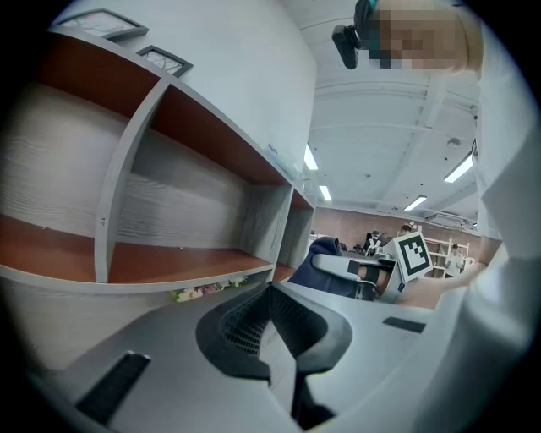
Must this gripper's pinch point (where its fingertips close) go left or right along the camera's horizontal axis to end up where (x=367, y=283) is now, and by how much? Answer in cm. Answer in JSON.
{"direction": "right", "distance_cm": 13.3}

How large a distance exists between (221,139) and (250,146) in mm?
49

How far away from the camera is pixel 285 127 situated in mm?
487

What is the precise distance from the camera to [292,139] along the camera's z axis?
549 millimetres

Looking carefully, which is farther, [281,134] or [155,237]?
[281,134]

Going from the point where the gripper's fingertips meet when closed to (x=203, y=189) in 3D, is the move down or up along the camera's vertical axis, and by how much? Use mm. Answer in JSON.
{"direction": "up", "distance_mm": 114}

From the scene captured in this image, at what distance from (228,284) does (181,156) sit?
0.290m

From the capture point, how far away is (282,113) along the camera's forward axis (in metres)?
0.457

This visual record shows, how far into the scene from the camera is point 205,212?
27.6cm

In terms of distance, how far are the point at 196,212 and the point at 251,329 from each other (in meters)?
0.253

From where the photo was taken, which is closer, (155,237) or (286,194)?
(155,237)

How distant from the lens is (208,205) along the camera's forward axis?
278 millimetres

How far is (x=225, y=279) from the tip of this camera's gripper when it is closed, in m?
0.121

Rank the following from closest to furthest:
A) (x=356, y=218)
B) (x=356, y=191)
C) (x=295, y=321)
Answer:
(x=295, y=321) < (x=356, y=191) < (x=356, y=218)

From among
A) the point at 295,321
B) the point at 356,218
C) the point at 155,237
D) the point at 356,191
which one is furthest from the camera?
the point at 356,218

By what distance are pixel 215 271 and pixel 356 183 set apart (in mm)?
3810

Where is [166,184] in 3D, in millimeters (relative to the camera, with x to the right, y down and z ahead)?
(-196, -61, 198)

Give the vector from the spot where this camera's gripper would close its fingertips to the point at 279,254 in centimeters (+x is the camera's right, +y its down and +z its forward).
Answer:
(3.2, 12.0, 46.6)

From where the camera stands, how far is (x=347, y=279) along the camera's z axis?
0.163 m

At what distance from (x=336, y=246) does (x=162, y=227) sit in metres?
0.321

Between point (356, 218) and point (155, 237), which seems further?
point (356, 218)

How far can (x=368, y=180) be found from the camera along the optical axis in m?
2.699

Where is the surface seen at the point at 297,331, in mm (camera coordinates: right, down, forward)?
(18, 76, 67)

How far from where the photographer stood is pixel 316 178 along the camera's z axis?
11.275ft

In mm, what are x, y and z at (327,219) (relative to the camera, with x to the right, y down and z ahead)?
(2104, 98, 4490)

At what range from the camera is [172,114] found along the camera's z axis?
0.119m

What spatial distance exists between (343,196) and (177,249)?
4.695m
